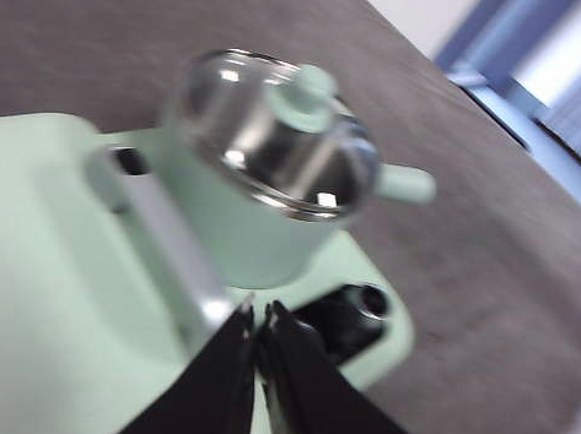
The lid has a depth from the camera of 0.363 metres.
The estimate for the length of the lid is 0.149 metres.
